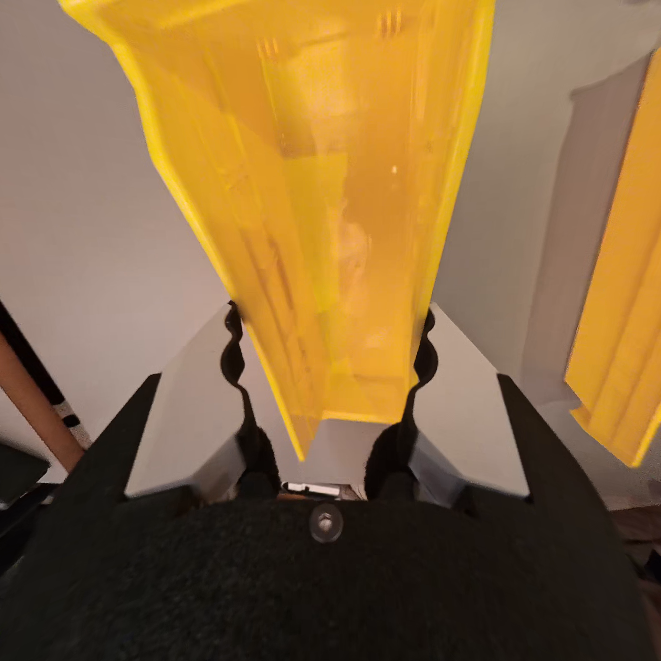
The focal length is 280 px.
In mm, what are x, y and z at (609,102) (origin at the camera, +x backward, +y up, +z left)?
(-191, 157, -192)

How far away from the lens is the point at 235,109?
0.13 m

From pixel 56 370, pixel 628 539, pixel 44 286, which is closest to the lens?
pixel 44 286

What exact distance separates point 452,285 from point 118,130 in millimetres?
311

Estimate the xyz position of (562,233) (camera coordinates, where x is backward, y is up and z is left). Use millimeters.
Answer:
(-232, 81, -194)

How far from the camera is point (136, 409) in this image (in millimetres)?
76

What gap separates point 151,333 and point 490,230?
357 mm

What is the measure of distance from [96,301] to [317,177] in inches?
11.02

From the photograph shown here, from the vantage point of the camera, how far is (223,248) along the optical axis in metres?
0.12

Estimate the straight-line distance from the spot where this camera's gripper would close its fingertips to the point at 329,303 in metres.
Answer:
0.10

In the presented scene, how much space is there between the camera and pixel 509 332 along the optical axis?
0.28 metres

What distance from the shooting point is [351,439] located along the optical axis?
1.206 ft

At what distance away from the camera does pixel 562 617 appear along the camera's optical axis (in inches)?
1.57

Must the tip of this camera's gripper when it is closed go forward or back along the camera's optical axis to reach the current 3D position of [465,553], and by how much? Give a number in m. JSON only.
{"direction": "back", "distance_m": 0.107}

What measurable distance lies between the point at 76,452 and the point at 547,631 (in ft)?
1.91

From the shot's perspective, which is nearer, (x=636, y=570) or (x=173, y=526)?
(x=173, y=526)

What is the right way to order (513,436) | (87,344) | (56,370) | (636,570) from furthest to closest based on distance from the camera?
(636,570), (56,370), (87,344), (513,436)

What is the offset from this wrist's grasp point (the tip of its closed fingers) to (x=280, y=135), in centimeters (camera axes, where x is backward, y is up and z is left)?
(-1.7, 10.5, 3.1)

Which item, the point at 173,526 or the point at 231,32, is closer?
the point at 173,526

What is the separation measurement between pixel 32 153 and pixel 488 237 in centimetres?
39.6

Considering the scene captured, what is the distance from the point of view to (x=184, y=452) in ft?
0.21

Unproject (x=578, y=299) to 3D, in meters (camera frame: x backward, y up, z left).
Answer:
(-0.256, 0.029, -0.229)

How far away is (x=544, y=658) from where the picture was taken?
3.7 cm

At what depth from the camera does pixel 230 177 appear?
13.0 centimetres

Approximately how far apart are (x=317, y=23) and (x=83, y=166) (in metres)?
0.24

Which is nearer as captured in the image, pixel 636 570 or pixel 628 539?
pixel 628 539

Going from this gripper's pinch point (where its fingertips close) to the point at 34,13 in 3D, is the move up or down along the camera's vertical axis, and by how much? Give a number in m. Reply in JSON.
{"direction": "up", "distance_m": 0.207}
